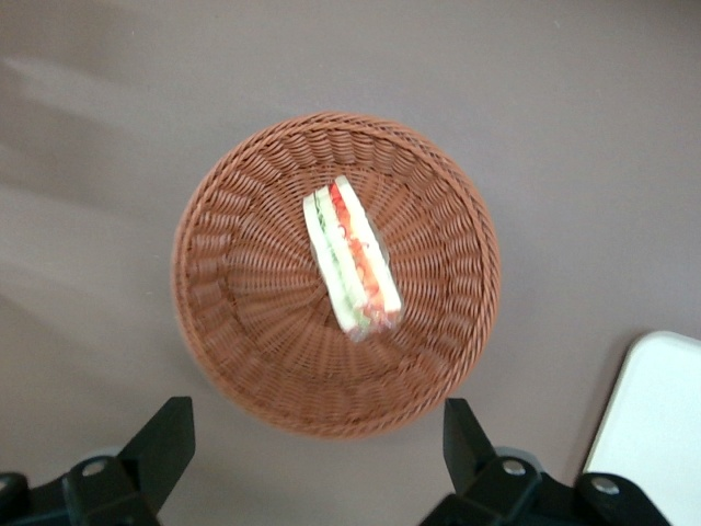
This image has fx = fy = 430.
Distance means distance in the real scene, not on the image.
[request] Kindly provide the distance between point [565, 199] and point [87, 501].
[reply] about 44.9 centimetres
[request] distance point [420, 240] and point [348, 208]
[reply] about 9.1 centimetres
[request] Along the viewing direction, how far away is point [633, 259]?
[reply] about 43.4 centimetres
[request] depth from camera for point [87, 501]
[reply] about 9.4 centimetres
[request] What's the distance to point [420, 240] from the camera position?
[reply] about 41.3 centimetres
